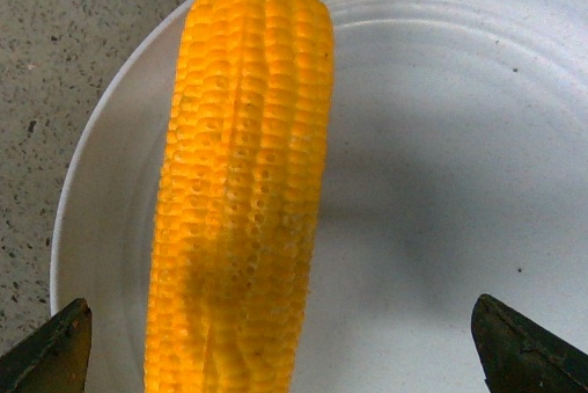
How far should the fingers shift up or down, in the wrist frame, to be in line with the corn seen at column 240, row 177?
-> 0.6 inches up
How far must the end effector move forward until its tips are level with the plate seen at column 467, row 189?
A. 2.4 inches
B. 3.7 inches
-> A.
What's the approach-axis offset to the corn from the fingertips?
A. 2.6 inches
B. 1.3 inches
-> B.
